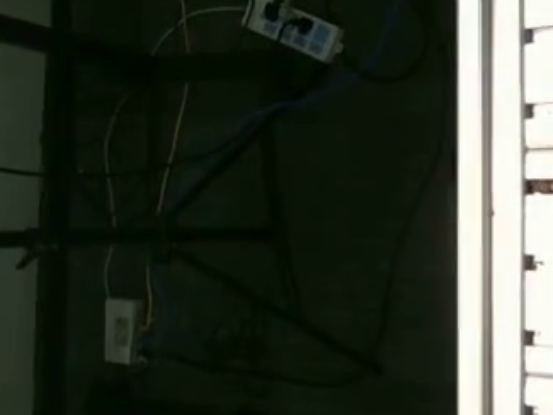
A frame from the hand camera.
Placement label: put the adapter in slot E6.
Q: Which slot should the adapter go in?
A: E6
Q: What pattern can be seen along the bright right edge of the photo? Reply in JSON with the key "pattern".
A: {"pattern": "white blocks or slats separated by dark gaps"}
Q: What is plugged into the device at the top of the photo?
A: Black plugs
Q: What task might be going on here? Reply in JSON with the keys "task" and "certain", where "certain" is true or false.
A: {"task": "possibly connecting or checking electrical cables", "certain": false}
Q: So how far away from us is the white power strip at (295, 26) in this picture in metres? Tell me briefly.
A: Its depth is about 1.26 metres.
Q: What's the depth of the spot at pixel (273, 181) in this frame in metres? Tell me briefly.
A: Somewhere near 1.28 metres.
